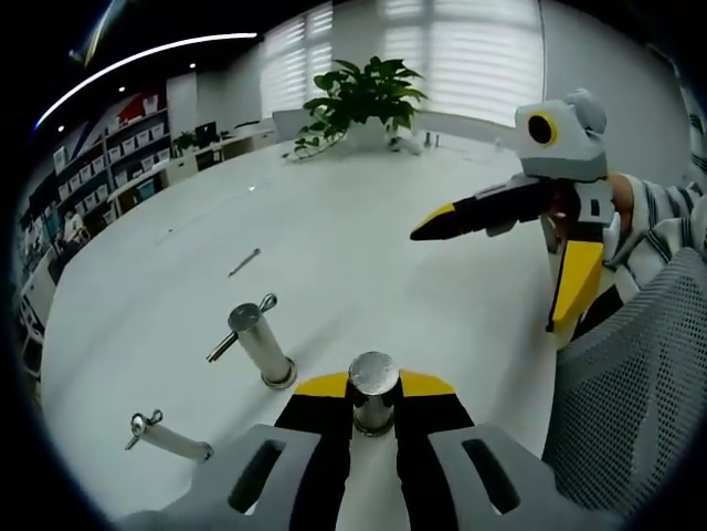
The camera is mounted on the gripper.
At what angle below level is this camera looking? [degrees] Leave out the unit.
38

